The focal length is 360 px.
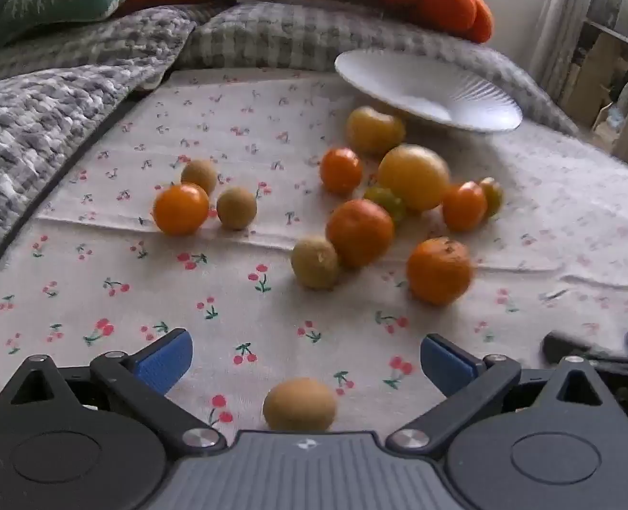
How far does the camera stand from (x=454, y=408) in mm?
69

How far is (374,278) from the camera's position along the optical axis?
0.601 feet

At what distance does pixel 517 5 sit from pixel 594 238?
7.965 feet

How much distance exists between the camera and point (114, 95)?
0.267 meters

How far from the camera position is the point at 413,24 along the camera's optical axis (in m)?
0.473

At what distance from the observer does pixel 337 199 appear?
0.230 metres

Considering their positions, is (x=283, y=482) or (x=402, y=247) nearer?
(x=283, y=482)

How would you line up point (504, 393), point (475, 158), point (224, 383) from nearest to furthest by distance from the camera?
point (504, 393) < point (224, 383) < point (475, 158)

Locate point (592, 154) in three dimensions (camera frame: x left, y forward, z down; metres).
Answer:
(-0.403, 0.383, -0.144)

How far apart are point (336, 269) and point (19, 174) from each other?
0.228 meters

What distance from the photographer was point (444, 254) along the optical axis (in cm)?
16.8

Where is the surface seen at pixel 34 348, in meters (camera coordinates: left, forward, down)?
(0.136, 0.130, 0.046)

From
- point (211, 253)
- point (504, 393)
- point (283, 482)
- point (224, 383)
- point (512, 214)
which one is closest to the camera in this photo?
point (283, 482)

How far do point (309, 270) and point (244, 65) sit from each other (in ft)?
1.137

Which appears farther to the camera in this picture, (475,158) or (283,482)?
(475,158)

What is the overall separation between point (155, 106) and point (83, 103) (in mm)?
88

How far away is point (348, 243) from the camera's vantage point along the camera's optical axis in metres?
0.180

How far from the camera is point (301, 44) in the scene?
392 mm

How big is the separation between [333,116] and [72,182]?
238 millimetres

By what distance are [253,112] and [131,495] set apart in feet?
1.070

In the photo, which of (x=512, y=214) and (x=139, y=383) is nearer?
(x=139, y=383)

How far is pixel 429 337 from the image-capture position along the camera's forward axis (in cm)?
13.0

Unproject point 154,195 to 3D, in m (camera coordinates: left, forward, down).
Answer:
(0.106, 0.219, -0.040)
